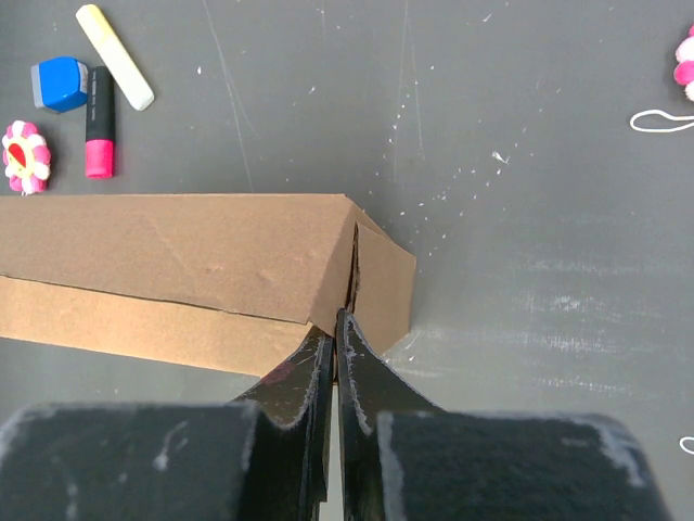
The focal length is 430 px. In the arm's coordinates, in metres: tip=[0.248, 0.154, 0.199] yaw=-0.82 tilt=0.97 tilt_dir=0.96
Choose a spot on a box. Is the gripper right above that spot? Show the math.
Box: pixel (220, 281)
Spot straight below the gripper: (388, 310)
Error right in the picture ≈ -0.037 m
Error up in the picture ≈ 0.014 m
Picture right, in the arm's axes = (cos(yaw), sin(yaw)) = (cos(-0.82), sin(-0.82)) = (0.682, -0.731)
Picture up, in the arm's axes = (-sin(yaw), cos(yaw)) = (0.731, 0.682)
Move = error right × picture right + error up × picture up = -0.037 × (0.682, -0.731) + 0.014 × (0.731, 0.682) = (-0.015, 0.037) m
Target = tip + move = (0.248, 0.154) + (-0.015, 0.037) = (0.233, 0.191) m
Distance to move = √((-0.015)² + 0.037²) = 0.040 m
Lined up (within 0.02 m)? 0.040 ≥ 0.02, so no
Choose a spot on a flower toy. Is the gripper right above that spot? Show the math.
Flower toy: pixel (25, 151)
Spot straight below the gripper: (388, 310)
Error right in the picture ≈ -0.365 m
Error up in the picture ≈ 0.145 m
Picture right, in the arm's axes = (cos(yaw), sin(yaw)) = (cos(-0.82), sin(-0.82)) = (0.682, -0.731)
Picture up, in the arm's axes = (-sin(yaw), cos(yaw)) = (0.731, 0.682)
Move = error right × picture right + error up × picture up = -0.365 × (0.682, -0.731) + 0.145 × (0.731, 0.682) = (-0.143, 0.366) m
Target = tip + move = (0.248, 0.154) + (-0.143, 0.366) = (0.105, 0.520) m
Distance to move = √((-0.143)² + 0.366²) = 0.393 m
Lined up (within 0.02 m)? 0.393 ≥ 0.02, so no
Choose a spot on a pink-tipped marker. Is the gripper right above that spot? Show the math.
Pink-tipped marker: pixel (100, 147)
Spot straight below the gripper: (388, 310)
Error right in the picture ≈ -0.282 m
Error up in the picture ≈ 0.144 m
Picture right, in the arm's axes = (cos(yaw), sin(yaw)) = (cos(-0.82), sin(-0.82)) = (0.682, -0.731)
Picture up, in the arm's axes = (-sin(yaw), cos(yaw)) = (0.731, 0.682)
Move = error right × picture right + error up × picture up = -0.282 × (0.682, -0.731) + 0.144 × (0.731, 0.682) = (-0.087, 0.304) m
Target = tip + move = (0.248, 0.154) + (-0.087, 0.304) = (0.161, 0.458) m
Distance to move = √((-0.087)² + 0.304²) = 0.316 m
Lined up (within 0.02 m)? 0.316 ≥ 0.02, so no
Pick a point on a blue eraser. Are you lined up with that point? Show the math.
Blue eraser: pixel (59, 78)
Spot straight below the gripper: (388, 310)
Error right in the picture ≈ -0.326 m
Error up in the picture ≈ 0.212 m
Picture right, in the arm's axes = (cos(yaw), sin(yaw)) = (cos(-0.82), sin(-0.82)) = (0.682, -0.731)
Picture up, in the arm's axes = (-sin(yaw), cos(yaw)) = (0.731, 0.682)
Move = error right × picture right + error up × picture up = -0.326 × (0.682, -0.731) + 0.212 × (0.731, 0.682) = (-0.067, 0.383) m
Target = tip + move = (0.248, 0.154) + (-0.067, 0.383) = (0.181, 0.537) m
Distance to move = √((-0.067)² + 0.383²) = 0.389 m
Lined up (within 0.02 m)? 0.389 ≥ 0.02, so no
